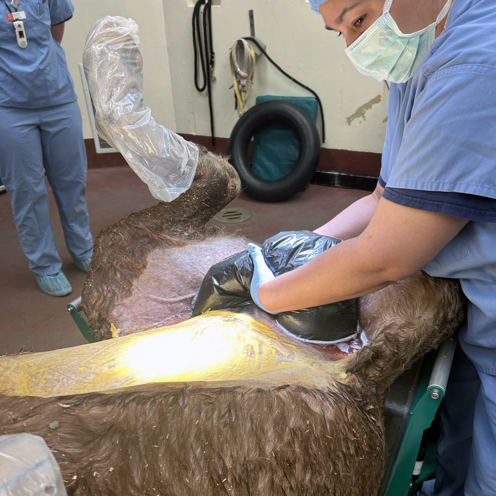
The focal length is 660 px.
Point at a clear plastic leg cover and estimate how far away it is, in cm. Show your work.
Location: (130, 110)
Endpoints: (93, 24), (173, 198)
Span in pixels = sqrt((173 - 93)**2 + (198 - 24)**2) = 192 px
True span ~ 56.6 cm
Depth = focal length * true span / span in pixels = 660 * 56.6 / 192 = 194.6 cm
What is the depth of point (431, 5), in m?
1.375
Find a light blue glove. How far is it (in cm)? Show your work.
Location: (259, 274)
Endpoints: (255, 244), (262, 309)
Span in pixels = sqrt((262 - 255)**2 + (309 - 244)**2) = 65 px
True span ~ 16.3 cm
Depth = focal length * true span / span in pixels = 660 * 16.3 / 65 = 165.5 cm
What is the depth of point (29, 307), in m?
2.917
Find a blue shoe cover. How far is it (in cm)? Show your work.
Location: (54, 284)
Endpoints: (36, 280), (72, 288)
Span in pixels = sqrt((72 - 36)**2 + (288 - 280)**2) = 37 px
True span ~ 16.9 cm
Depth = focal length * true span / span in pixels = 660 * 16.9 / 37 = 301.5 cm
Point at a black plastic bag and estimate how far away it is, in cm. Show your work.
Location: (280, 262)
Endpoints: (210, 268), (356, 309)
Span in pixels = sqrt((356 - 210)**2 + (309 - 268)**2) = 152 px
True span ~ 38.7 cm
Depth = focal length * true span / span in pixels = 660 * 38.7 / 152 = 168.0 cm
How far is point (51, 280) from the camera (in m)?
3.024
